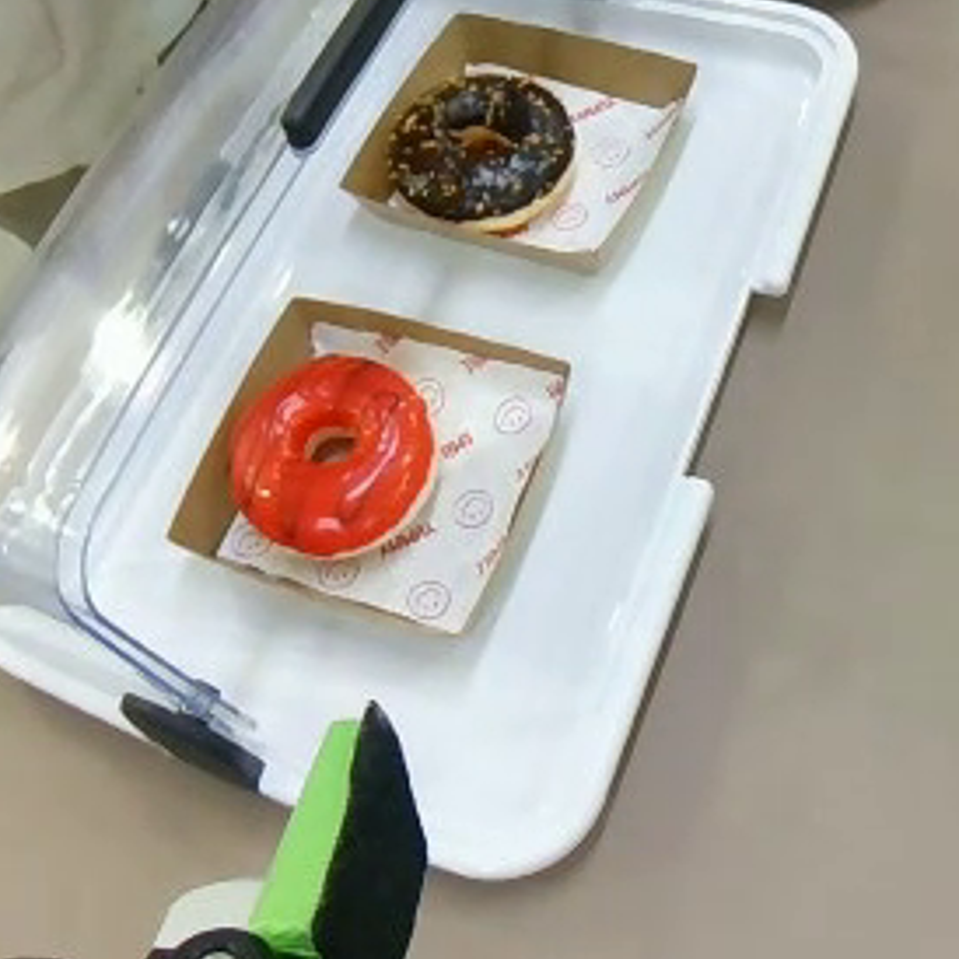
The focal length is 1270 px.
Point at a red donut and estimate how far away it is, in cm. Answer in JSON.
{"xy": [334, 453], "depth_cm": 53.3}
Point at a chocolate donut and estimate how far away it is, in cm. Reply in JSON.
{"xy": [481, 148], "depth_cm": 61.4}
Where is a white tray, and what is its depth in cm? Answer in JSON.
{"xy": [512, 708], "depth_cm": 48.6}
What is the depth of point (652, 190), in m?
0.617
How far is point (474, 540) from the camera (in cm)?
52.2
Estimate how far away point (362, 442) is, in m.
0.523
